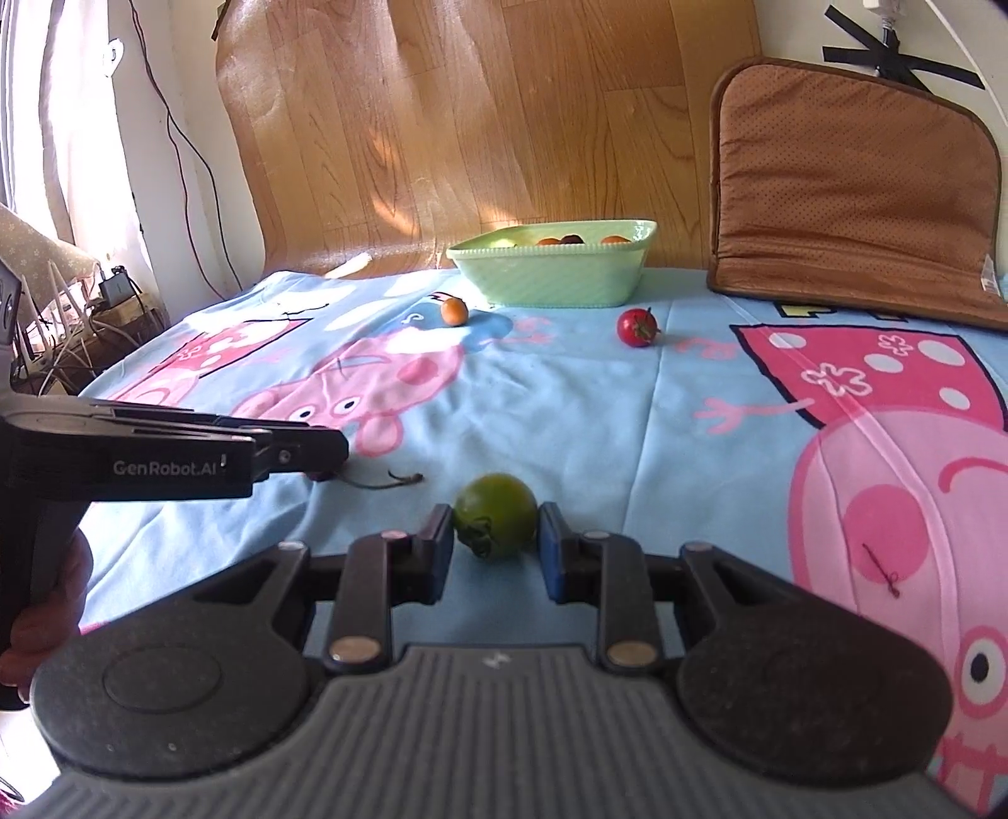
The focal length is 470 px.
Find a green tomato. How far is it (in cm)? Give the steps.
Pixel: (496, 515)
Edges: (495, 473), (495, 559)
Apparent size = 559 - 473 = 86 px
Actual size ≈ 2.7 cm
Distance from the camera = focal length * actual size / apparent size = 470 * 2.7 / 86 = 14.8 cm
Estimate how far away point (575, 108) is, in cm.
43.2
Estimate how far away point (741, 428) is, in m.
0.194
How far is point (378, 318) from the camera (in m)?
0.417
